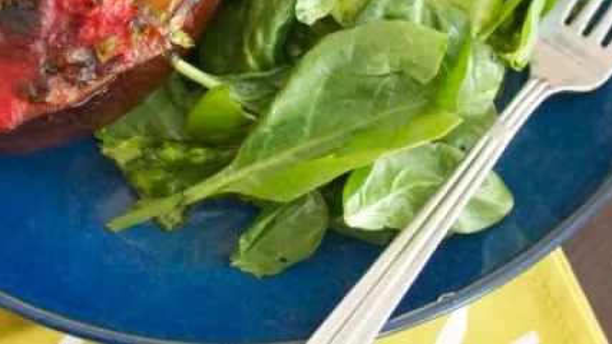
will need to grip the spinach leaf @ 331,108, how wide is it
[cm] Round it.
3 cm or so.
What's the camera's distance to the spinach leaf @ 331,108 in cm? Round it.
Roughly 46 cm from the viewpoint.
Looking at this picture, how long is the spinach leaf @ 331,108 in cm? Round it.
My estimate is 11 cm.
